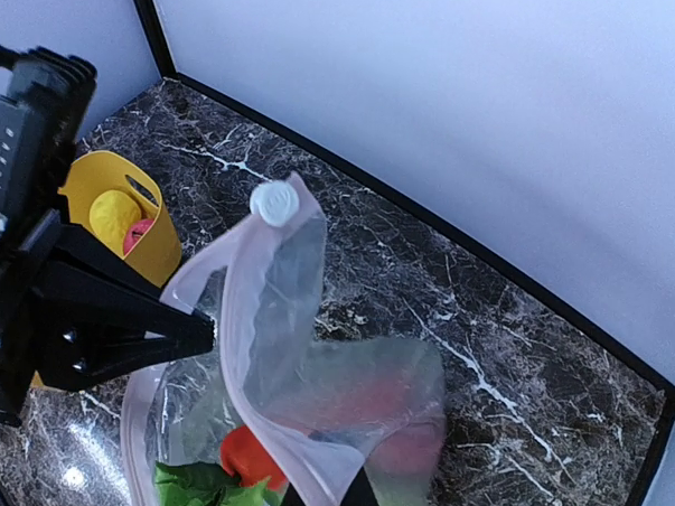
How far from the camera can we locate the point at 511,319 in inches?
18.02

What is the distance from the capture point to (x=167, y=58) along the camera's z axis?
2.381 feet

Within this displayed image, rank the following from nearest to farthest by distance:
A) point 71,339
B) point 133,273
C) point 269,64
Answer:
point 71,339 < point 133,273 < point 269,64

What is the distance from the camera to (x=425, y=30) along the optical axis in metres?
0.349

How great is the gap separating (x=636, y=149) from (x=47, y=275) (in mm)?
436

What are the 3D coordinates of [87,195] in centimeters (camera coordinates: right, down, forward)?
(-36.9, -8.5, 48.0)

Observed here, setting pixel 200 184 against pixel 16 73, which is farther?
pixel 200 184

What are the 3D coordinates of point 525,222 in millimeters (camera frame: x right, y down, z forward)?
(237, -38, 444)

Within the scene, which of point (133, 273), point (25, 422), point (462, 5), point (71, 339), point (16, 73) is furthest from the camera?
point (25, 422)

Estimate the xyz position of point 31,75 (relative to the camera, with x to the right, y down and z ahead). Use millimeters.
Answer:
(-83, -48, 73)

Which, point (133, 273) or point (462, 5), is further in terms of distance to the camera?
point (462, 5)

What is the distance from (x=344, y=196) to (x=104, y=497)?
1.714ft

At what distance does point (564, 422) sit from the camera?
38.9cm

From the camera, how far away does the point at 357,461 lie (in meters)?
0.075

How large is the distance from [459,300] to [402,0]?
36.1cm

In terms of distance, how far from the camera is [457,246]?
0.510 meters

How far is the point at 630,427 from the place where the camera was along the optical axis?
376mm

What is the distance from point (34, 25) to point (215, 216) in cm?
52.3

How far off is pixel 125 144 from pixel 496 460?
76.5 centimetres

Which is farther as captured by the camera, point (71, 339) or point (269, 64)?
point (269, 64)

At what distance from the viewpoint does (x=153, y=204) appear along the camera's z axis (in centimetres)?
50.4

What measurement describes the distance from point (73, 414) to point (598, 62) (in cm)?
69.7

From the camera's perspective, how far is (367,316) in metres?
0.463
